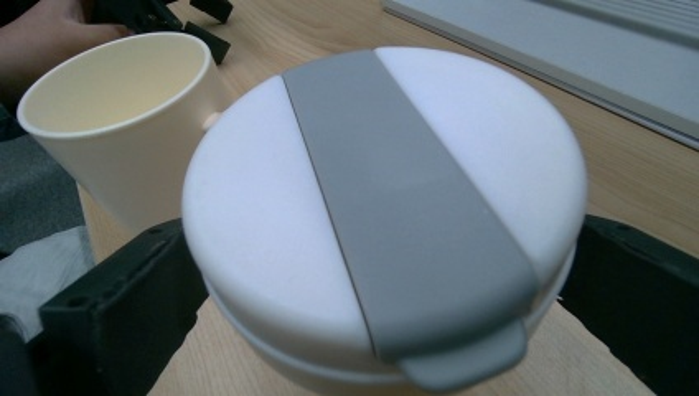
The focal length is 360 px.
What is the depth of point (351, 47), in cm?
33.3
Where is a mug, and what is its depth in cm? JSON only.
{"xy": [124, 106], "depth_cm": 18.6}
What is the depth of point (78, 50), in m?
0.288
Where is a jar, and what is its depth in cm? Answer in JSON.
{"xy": [388, 190], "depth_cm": 6.1}
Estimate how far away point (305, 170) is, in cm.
6.7
